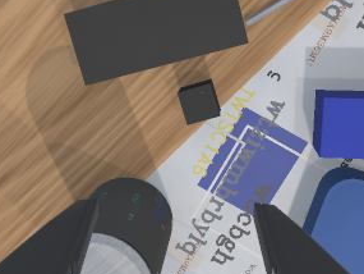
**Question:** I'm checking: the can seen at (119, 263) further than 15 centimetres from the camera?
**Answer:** yes

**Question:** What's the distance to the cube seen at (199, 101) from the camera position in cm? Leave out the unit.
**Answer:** 35.6

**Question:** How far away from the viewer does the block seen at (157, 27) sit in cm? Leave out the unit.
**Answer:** 33.1

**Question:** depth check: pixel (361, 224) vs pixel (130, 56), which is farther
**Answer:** pixel (361, 224)

